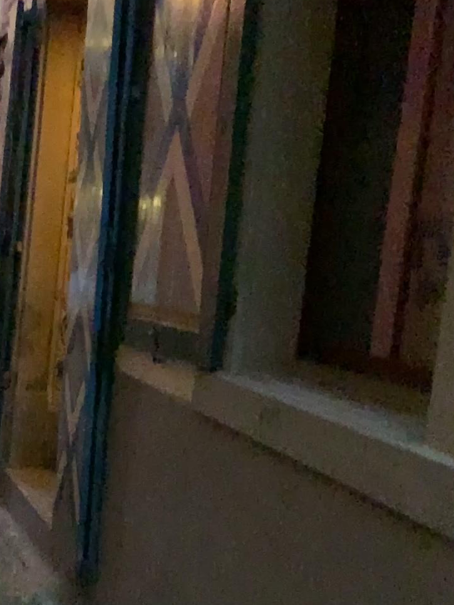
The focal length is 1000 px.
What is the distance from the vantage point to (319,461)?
2.34 metres

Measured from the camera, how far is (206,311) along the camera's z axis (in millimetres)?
2953

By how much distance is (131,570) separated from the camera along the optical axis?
3.44 meters

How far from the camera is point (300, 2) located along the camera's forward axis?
284 cm

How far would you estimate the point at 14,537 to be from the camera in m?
4.82

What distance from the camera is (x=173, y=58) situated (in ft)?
11.0

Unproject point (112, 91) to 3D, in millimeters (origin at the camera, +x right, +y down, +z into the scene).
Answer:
(-429, -788, 3794)

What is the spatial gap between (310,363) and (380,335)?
29 cm

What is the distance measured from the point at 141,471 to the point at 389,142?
56.4 inches

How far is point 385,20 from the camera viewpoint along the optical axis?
2.85 m

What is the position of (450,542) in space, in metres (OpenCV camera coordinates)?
(0.43, 0.46, 1.88)

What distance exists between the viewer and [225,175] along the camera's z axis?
2.96 m

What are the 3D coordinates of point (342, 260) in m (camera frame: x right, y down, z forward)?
(0.35, -0.12, 3.01)

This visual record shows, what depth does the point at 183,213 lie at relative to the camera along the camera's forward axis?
3200 mm
